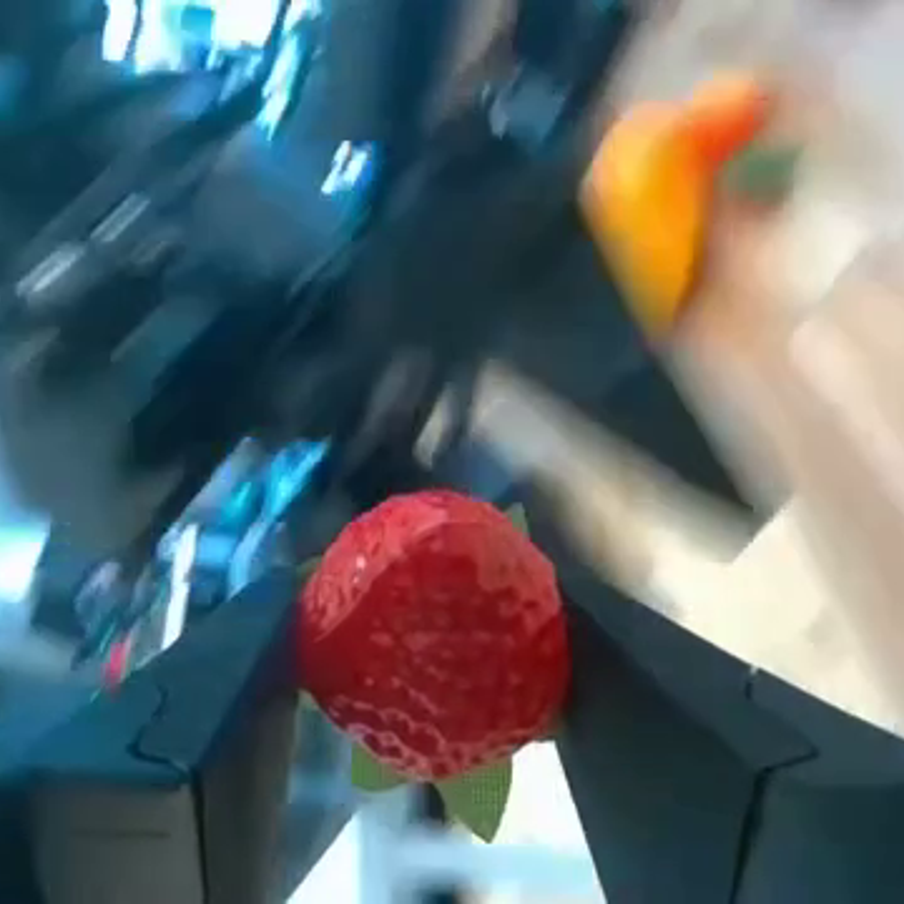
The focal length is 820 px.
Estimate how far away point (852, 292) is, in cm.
28.5
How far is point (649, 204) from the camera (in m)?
0.366
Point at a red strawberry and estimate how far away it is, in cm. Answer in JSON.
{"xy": [433, 644], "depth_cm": 8.7}
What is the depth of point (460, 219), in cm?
14.9
